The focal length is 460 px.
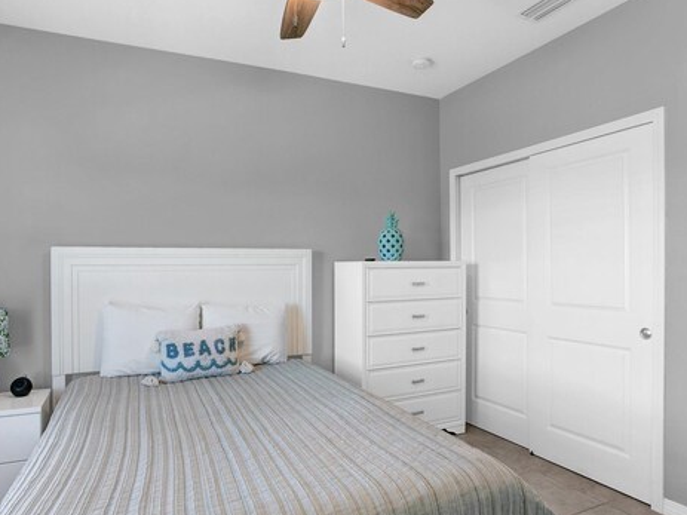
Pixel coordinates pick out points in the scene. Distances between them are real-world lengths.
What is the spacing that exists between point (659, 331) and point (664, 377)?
23cm

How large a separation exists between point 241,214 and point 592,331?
7.45 feet

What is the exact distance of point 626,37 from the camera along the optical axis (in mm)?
2578

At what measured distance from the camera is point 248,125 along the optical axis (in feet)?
10.4

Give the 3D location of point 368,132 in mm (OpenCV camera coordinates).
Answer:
(184, -955, 3595)

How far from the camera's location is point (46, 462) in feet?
4.53

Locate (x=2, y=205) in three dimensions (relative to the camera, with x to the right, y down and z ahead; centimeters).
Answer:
(-193, -29, 250)

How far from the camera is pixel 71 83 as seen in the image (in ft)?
8.79

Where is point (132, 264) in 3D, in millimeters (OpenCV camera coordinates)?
(-1285, 46, 2725)

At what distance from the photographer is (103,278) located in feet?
8.70

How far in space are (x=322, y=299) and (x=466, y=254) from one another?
1205 mm

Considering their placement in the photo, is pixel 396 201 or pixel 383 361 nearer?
pixel 383 361

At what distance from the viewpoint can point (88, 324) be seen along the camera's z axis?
261cm

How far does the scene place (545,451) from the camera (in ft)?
9.75

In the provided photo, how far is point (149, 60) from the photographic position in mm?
2880

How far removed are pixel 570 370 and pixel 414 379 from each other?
0.95 m

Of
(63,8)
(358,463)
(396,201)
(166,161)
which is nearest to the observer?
(358,463)

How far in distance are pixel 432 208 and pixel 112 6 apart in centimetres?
261

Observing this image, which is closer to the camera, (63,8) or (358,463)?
(358,463)

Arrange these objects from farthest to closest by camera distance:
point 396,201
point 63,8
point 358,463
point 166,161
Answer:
point 396,201 → point 166,161 → point 63,8 → point 358,463

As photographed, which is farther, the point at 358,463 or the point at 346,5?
the point at 346,5

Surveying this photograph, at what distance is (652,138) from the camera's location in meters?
2.44

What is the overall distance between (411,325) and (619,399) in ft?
4.03
